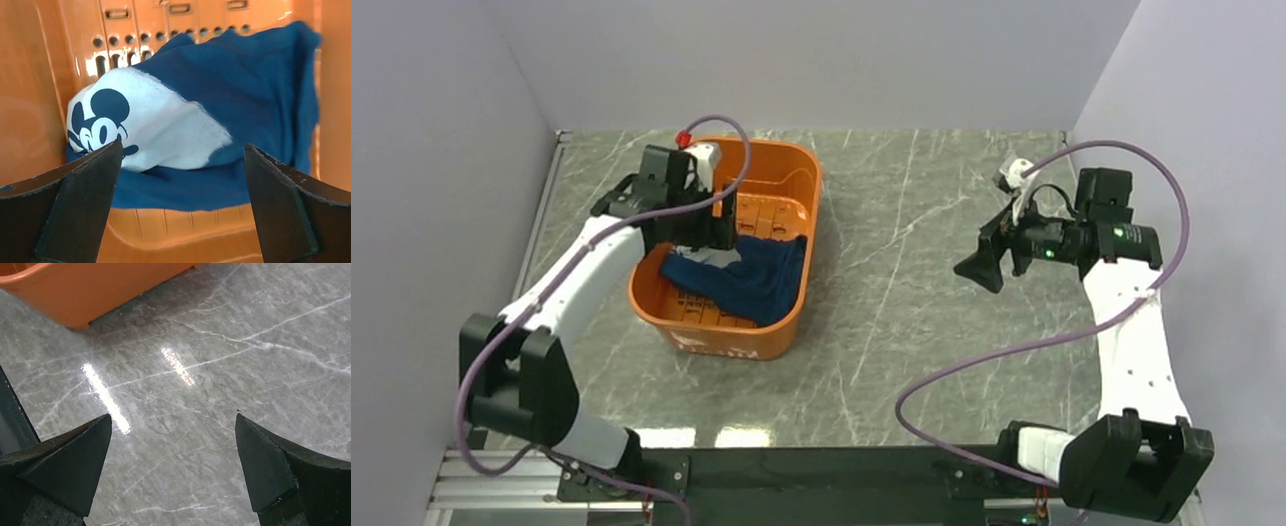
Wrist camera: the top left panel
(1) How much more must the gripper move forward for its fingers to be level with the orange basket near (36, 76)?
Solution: Roughly 2.6 in.
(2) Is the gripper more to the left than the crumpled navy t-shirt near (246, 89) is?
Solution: Yes
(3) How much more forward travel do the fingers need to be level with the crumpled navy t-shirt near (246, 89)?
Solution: 3.3 in more.
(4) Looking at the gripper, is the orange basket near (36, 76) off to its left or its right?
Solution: Hmm, left.
